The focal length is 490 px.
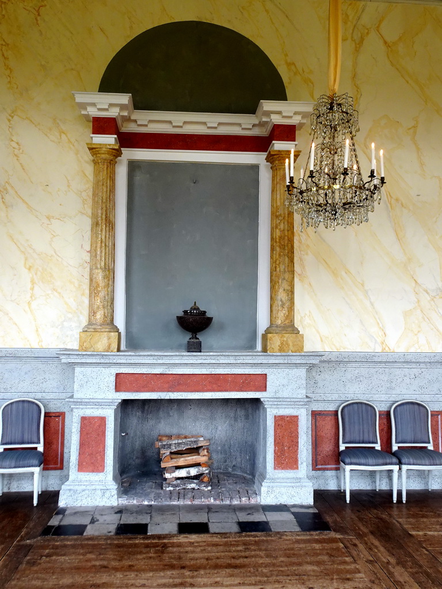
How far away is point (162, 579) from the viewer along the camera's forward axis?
3.17 meters

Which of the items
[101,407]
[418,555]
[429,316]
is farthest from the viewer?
[429,316]

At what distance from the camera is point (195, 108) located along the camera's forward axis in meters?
5.14

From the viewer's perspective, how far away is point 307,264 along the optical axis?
5.20m

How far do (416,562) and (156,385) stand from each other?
2.48m

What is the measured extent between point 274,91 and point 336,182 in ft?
7.75

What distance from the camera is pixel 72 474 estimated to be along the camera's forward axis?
440 cm

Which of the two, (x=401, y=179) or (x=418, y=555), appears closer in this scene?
(x=418, y=555)

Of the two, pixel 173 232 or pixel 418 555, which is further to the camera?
pixel 173 232

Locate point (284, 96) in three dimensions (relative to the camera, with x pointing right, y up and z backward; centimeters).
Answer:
(67, 209, -514)

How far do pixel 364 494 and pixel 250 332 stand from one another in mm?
1947

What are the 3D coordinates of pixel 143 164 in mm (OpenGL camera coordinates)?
(-822, 1373, -5125)

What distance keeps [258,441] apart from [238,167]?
285 cm

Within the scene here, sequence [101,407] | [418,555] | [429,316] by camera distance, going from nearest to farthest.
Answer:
1. [418,555]
2. [101,407]
3. [429,316]

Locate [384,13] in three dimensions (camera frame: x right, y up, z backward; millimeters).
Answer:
(1800, 3091, -5348)

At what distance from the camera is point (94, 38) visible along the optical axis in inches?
200

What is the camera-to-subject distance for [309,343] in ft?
16.9

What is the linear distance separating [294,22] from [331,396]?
13.2 feet

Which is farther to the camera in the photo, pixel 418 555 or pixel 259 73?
pixel 259 73

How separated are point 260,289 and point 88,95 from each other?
2.52 m

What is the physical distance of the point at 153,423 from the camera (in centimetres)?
510

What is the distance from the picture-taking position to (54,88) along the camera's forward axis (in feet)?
16.6

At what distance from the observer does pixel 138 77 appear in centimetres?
510
